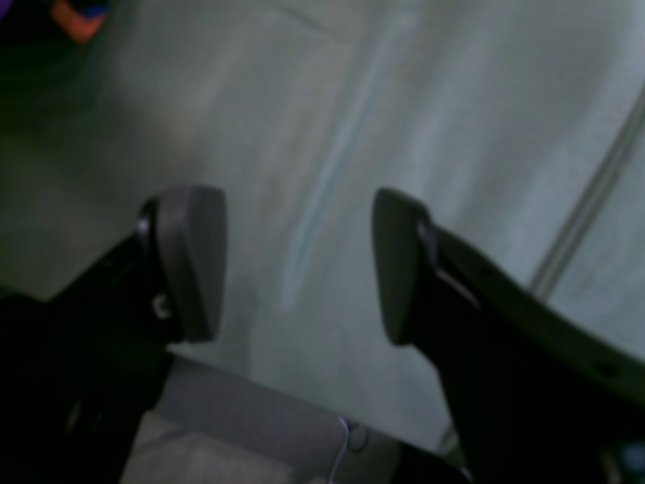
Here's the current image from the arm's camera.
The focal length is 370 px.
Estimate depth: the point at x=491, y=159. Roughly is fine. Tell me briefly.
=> Looks like 20 centimeters.
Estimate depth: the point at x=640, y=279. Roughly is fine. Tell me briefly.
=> Looks like 21 centimeters.
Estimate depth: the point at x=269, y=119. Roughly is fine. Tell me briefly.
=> Looks like 18 centimeters.
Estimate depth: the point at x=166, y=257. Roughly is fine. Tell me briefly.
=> Looks like 8 centimeters.
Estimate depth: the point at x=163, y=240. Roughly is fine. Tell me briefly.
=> Looks like 8 centimeters.
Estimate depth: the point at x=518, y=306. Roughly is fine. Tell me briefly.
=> Looks like 7 centimeters.
